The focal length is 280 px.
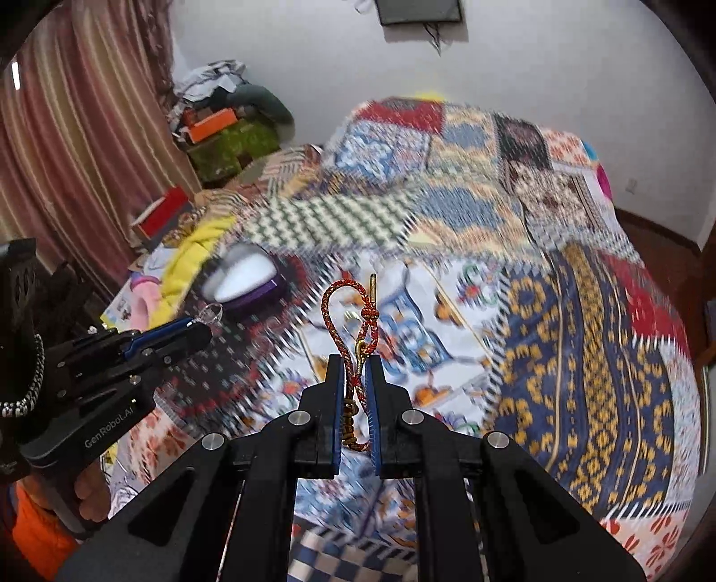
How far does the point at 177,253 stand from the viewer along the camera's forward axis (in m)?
0.51

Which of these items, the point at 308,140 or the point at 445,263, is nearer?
the point at 445,263

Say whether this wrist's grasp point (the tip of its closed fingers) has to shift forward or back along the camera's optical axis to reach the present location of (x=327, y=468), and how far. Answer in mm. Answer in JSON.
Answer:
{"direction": "back", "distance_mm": 65}

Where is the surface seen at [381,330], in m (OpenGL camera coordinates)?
(0.031, -0.033, -0.264)

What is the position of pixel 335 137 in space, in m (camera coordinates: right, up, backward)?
(-0.036, 0.424, -0.655)

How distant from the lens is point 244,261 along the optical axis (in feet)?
1.10

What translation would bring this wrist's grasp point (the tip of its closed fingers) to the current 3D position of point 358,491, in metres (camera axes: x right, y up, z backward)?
(0.006, -0.106, -0.036)

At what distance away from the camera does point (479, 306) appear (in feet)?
0.80

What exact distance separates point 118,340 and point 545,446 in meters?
0.27

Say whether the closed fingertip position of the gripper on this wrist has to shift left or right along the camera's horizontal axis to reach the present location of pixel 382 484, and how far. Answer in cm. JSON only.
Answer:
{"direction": "right", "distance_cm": 2.3}

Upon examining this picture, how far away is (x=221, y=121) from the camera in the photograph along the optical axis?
1.18 metres

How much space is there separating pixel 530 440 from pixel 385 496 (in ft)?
0.35

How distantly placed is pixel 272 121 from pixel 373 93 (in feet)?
2.18

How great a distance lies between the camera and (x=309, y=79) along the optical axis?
1.23 metres

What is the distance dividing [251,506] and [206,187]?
2.00 metres

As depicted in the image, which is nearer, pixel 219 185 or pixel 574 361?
pixel 574 361

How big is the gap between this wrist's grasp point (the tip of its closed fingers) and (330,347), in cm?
13.1

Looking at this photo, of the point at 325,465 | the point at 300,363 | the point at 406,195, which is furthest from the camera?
the point at 406,195

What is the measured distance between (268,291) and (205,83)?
5.356ft

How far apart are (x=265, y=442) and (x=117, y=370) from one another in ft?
0.34

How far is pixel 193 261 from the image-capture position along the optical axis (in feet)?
1.59

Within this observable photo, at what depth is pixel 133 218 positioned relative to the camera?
1290mm

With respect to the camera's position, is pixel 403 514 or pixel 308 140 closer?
pixel 403 514

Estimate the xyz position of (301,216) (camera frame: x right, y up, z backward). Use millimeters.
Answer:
(-70, 117, -392)

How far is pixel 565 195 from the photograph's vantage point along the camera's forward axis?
427 millimetres

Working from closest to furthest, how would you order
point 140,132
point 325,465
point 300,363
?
1. point 325,465
2. point 300,363
3. point 140,132

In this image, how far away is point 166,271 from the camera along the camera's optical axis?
1.666 ft
